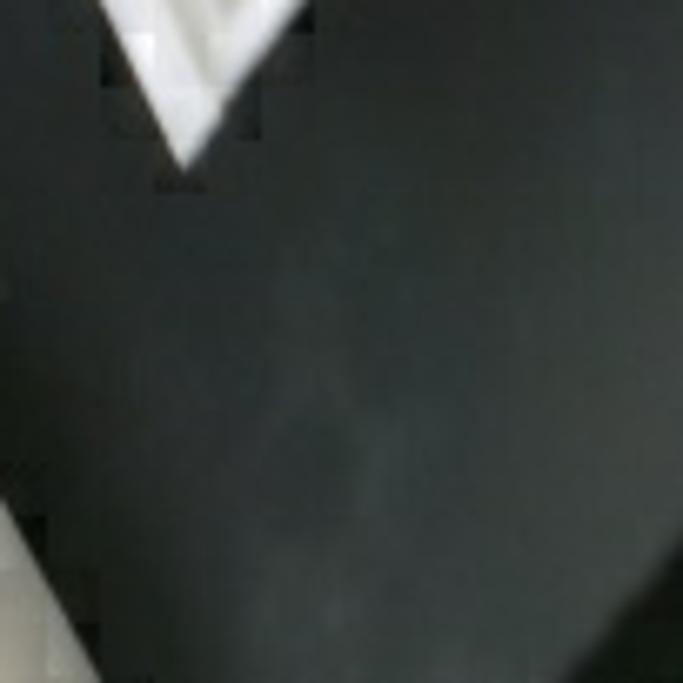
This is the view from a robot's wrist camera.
Q1. Depth estimate for the spot at pixel x=391, y=646, please. Use millimetres.
A1. 211 millimeters.

Q2. What is the distance between the camera and the spot at pixel x=237, y=318 (millimetres)?
A2. 197 millimeters.

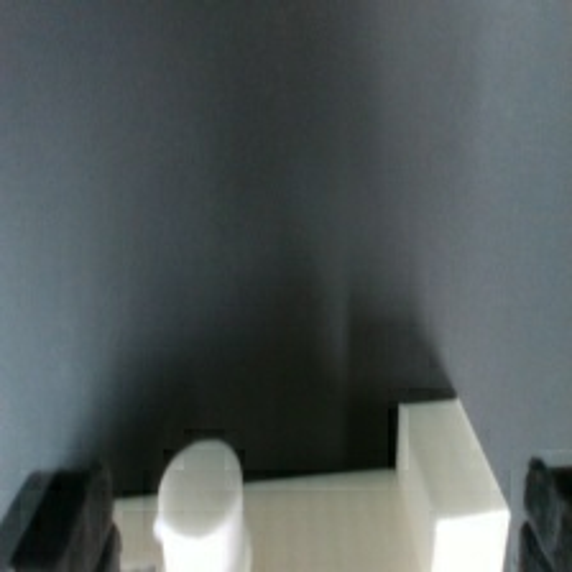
Q3. Depth estimate for the spot at pixel x=496, y=254, please. Use millimetres.
A3. 123 millimeters.

Q4. What is the distance between the camera and the spot at pixel x=343, y=180 (millimetres)?
A4. 114 millimeters.

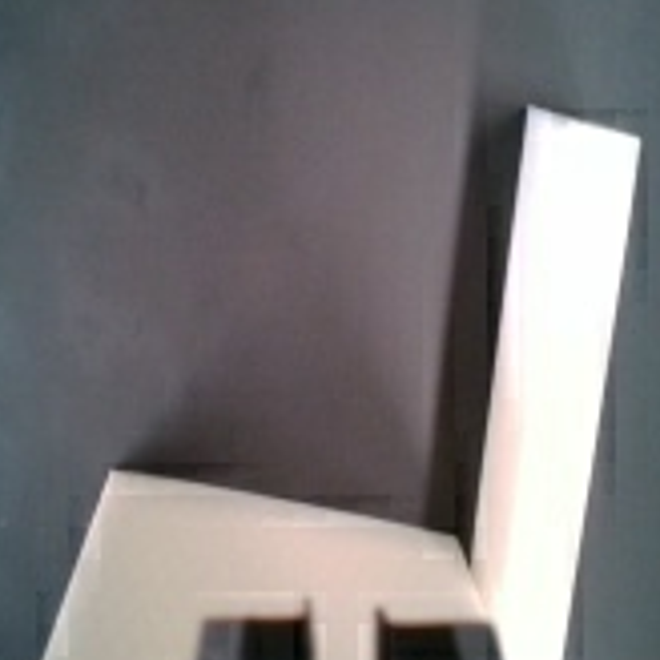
Q5. Depth estimate for the spot at pixel x=605, y=227, please. Use millimetres.
A5. 181 millimeters.

Q6. What is the distance between the camera and the spot at pixel x=279, y=448 (millimetres)?
A6. 215 millimeters.

